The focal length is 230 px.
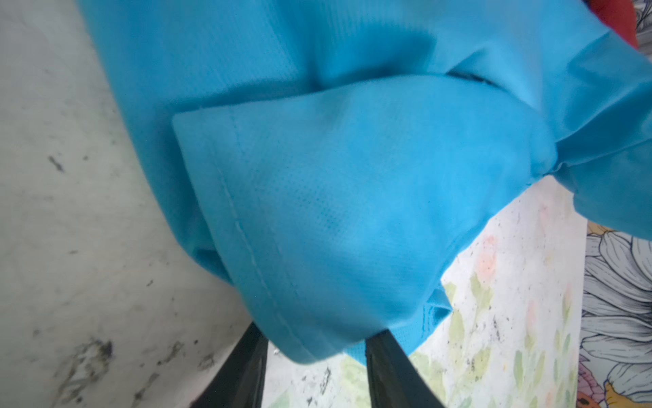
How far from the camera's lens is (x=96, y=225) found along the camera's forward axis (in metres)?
0.073

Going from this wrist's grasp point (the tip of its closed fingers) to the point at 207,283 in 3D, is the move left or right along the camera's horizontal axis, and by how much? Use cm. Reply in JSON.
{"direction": "left", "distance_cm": 4.3}

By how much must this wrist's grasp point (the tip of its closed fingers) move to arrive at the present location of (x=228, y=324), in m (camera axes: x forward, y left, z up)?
(0.001, 0.036, 0.001)

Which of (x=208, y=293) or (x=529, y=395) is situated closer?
(x=208, y=293)

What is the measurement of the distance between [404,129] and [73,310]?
12.2 cm

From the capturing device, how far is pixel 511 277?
0.849ft

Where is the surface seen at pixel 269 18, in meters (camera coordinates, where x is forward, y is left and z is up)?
(0.073, 0.015, 0.053)

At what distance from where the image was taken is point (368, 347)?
0.279ft

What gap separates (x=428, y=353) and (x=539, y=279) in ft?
0.856

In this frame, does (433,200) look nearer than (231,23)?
No

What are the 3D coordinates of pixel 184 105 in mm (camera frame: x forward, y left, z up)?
(74, 43, 28)

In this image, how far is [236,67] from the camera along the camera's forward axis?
74mm

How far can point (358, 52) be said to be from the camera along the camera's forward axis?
79 millimetres

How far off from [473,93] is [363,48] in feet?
0.194

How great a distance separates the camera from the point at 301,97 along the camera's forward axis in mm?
73

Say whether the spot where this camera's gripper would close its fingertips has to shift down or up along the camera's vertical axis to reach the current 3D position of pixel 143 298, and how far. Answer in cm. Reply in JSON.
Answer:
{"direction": "up", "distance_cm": 1.8}

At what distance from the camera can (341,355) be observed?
0.421 feet

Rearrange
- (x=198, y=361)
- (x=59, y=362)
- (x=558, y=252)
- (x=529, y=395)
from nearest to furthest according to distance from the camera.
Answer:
(x=59, y=362) < (x=198, y=361) < (x=529, y=395) < (x=558, y=252)

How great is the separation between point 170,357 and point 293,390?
61 mm

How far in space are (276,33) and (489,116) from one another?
10.6cm

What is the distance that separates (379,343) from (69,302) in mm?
98

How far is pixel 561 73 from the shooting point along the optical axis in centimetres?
15.9

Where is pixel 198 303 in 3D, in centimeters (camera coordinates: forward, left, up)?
(8.9, 4.6, -3.9)

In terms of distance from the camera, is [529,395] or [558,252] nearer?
[529,395]

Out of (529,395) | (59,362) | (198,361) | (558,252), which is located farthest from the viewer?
(558,252)

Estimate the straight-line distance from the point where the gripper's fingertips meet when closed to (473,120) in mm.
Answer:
111

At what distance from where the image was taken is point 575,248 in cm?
42.0
